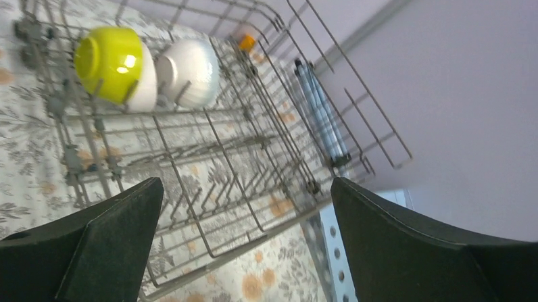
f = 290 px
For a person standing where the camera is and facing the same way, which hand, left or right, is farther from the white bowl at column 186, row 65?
right
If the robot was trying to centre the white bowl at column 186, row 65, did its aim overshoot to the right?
yes
